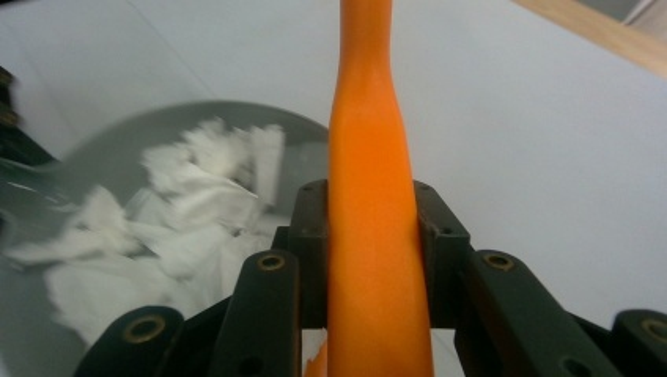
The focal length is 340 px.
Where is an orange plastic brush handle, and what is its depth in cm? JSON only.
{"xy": [378, 325], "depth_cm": 7.2}
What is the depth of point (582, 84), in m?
0.28
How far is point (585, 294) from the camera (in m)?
0.19
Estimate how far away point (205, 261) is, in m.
0.19
